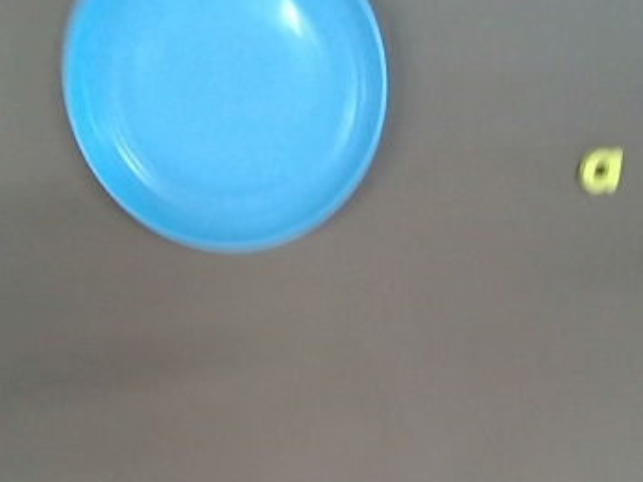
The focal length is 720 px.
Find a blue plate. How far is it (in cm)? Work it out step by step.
Pixel: (224, 56)
Opposite edges: (63, 77), (385, 77)
Span in the image = 385 - 63 = 322 px
Actual span ≈ 19.6 cm
Depth = focal length · actual span / span in the image = 720 · 19.6 / 322 = 43.8 cm
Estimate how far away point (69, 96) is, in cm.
43.6
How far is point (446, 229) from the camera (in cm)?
50.0
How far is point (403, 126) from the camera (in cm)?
47.1
